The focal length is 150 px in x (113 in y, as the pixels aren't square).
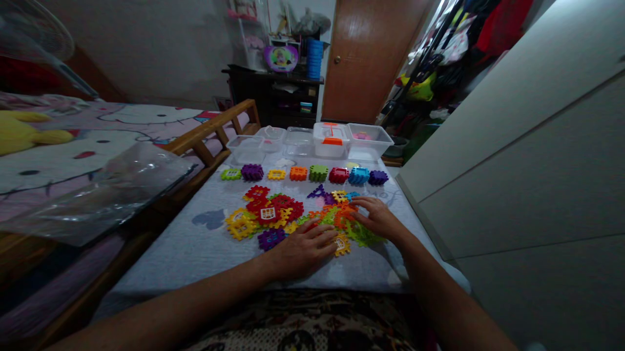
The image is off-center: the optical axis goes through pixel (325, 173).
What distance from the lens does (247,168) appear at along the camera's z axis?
17.72 inches

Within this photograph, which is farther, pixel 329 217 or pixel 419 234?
pixel 419 234

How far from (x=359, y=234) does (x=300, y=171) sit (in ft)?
0.932

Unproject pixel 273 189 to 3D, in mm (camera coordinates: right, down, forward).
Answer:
(-153, 64, 448)

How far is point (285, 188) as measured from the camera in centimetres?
45.9

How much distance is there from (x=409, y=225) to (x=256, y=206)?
1.036 m

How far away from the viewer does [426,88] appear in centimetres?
135.1

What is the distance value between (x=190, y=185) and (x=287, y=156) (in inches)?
14.16

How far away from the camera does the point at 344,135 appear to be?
0.591 m

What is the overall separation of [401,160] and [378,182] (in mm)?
1177

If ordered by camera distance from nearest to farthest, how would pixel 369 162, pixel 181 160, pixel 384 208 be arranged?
pixel 384 208 → pixel 181 160 → pixel 369 162

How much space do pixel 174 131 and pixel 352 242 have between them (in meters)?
1.048

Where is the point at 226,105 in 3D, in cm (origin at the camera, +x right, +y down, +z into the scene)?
(-143.3, -129.8, 219.3)

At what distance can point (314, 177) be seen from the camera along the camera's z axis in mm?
481

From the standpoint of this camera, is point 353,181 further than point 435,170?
No

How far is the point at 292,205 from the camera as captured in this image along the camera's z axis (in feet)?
1.295

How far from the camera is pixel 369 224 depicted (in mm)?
314

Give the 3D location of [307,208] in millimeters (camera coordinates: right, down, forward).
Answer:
(-48, 127, 410)

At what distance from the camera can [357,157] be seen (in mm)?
640

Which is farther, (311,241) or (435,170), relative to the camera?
(435,170)

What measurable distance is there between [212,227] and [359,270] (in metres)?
0.338

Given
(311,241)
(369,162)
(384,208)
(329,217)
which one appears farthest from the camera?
(369,162)

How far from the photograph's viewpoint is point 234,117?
2.374 feet
